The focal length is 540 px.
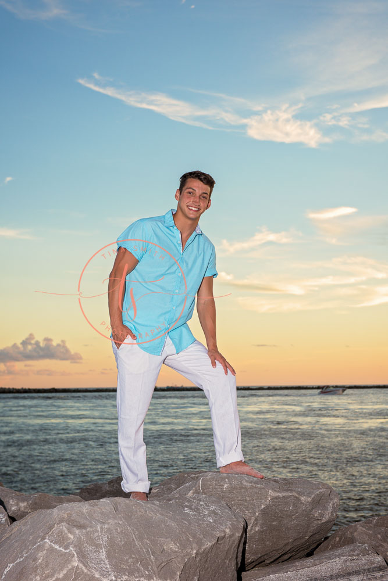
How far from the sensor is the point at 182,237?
15.8 feet

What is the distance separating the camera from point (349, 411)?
3656 centimetres

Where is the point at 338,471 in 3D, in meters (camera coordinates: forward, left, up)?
(13.40, -3.60, -4.51)

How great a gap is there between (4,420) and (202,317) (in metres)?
30.4

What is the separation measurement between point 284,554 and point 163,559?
212 cm

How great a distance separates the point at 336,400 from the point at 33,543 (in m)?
56.3

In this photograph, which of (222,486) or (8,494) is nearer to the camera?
(222,486)

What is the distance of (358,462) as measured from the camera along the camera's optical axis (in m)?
14.7

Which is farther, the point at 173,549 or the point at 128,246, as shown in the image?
the point at 128,246

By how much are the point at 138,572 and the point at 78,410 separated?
132ft

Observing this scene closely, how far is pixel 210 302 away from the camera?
5.12 meters

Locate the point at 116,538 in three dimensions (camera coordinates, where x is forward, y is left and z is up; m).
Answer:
(2.97, 0.43, -1.37)

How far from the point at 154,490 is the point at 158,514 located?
1978mm

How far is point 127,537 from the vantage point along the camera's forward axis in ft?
9.86

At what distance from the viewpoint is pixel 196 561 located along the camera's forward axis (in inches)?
124

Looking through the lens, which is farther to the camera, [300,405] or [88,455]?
[300,405]

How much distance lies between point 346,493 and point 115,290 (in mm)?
8599

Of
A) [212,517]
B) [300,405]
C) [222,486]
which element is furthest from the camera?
[300,405]

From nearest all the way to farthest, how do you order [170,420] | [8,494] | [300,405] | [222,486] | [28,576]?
[28,576]
[222,486]
[8,494]
[170,420]
[300,405]

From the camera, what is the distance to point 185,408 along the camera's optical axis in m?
42.3

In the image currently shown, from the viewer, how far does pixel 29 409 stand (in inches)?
1748

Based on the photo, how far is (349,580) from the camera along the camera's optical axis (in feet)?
12.1

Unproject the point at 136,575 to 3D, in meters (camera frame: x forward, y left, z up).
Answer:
(2.82, 0.30, -1.50)
